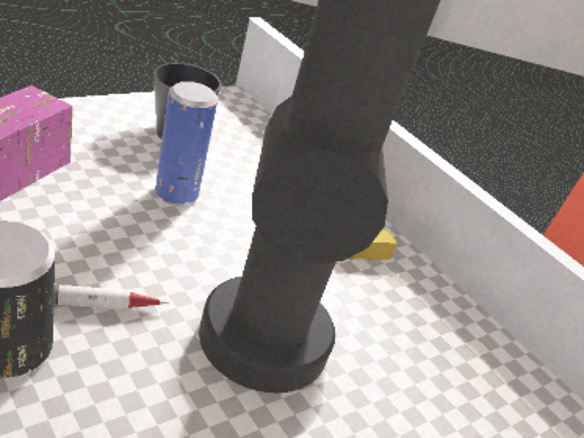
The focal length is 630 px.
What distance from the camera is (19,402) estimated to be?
1.558 ft

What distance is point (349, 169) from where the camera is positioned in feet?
1.399

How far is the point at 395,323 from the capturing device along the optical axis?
67.0 cm

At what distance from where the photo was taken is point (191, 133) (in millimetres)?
679

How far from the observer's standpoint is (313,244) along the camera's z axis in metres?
0.463

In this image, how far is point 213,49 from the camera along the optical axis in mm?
2780

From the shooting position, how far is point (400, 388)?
595mm
